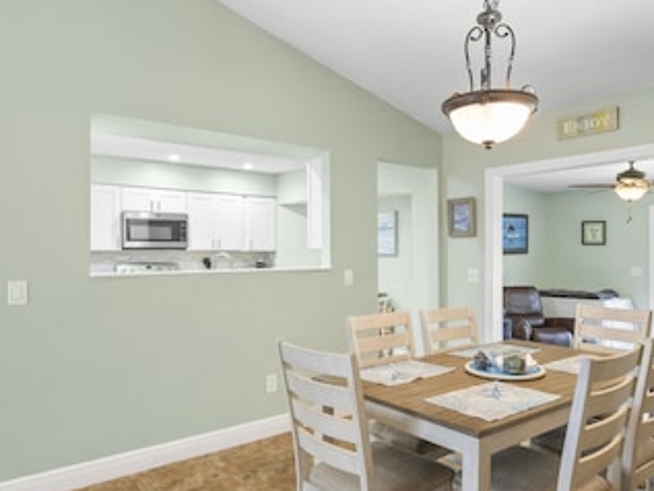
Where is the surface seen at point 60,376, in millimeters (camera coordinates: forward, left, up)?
(2942, 1377, -690)

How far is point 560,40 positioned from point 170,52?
7.48 ft

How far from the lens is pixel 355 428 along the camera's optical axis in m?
1.63

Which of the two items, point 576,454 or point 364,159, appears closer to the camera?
point 576,454

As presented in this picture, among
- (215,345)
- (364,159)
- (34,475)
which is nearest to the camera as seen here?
(34,475)

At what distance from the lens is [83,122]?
3.05m

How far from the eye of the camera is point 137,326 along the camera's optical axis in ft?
10.5

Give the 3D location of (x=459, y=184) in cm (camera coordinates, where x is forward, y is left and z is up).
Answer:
(455, -114, 51)

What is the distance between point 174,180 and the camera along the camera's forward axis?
6.12m

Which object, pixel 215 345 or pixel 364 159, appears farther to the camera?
pixel 364 159

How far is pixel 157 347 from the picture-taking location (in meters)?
3.25

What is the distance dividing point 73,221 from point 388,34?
7.03 feet

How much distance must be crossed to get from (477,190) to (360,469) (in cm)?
318

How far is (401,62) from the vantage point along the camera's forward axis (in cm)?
367

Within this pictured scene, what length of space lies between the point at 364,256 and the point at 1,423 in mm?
2446

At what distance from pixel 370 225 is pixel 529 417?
2.58 m

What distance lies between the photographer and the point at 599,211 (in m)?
6.65

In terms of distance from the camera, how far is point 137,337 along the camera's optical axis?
319 cm

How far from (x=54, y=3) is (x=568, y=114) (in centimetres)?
322

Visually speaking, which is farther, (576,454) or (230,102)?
(230,102)

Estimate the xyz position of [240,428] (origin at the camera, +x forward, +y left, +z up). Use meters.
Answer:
(3.53, 0.54, -1.18)

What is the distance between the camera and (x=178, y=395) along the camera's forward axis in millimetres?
3312

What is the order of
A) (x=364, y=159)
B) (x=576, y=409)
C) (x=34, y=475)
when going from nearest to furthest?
(x=576, y=409), (x=34, y=475), (x=364, y=159)
